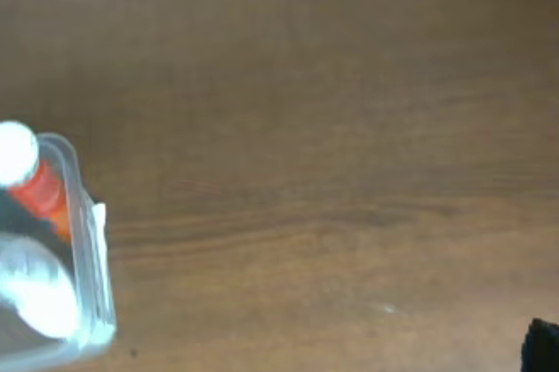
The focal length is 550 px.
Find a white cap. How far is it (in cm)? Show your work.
Position in the image: (7, 148)
Edge pixels: (4, 121), (4, 187)
Apparent size = 187 − 121 = 66 px
Real size ≈ 3.6 cm
Distance from the camera = focal length × real size / apparent size = 550 × 3.6 / 66 = 30.0 cm
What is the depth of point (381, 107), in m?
0.435
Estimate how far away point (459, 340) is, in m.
0.361
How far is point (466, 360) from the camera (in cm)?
35.6
